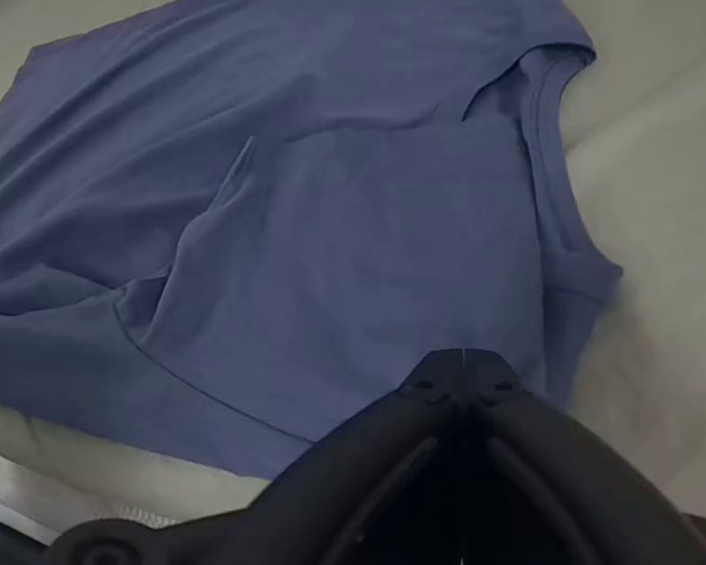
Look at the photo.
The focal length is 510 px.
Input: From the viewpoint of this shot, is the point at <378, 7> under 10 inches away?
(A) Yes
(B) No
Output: B
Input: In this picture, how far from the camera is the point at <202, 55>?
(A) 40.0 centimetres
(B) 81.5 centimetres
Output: A
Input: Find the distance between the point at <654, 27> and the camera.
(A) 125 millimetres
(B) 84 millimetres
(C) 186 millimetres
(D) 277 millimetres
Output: D
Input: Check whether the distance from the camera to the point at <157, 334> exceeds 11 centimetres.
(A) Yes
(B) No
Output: A
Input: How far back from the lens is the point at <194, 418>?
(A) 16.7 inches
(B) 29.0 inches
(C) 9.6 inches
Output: C
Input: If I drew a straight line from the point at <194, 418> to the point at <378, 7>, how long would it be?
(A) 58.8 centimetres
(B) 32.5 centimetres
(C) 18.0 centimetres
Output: B
